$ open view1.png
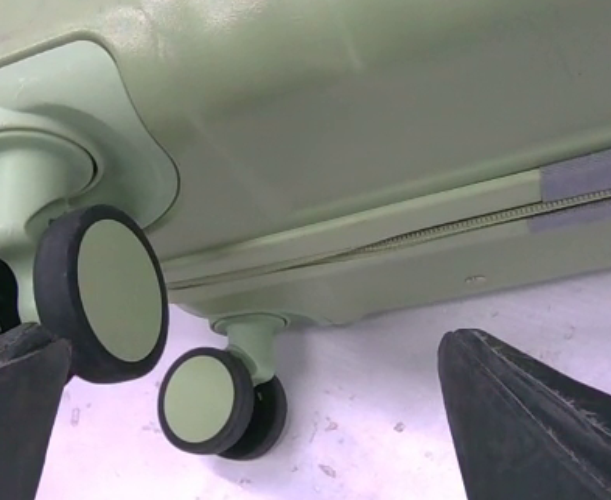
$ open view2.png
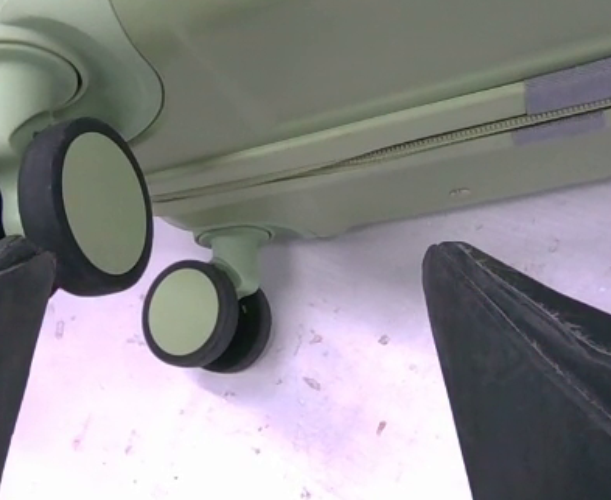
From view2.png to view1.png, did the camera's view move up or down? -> up
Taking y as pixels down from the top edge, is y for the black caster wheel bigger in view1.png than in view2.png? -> yes
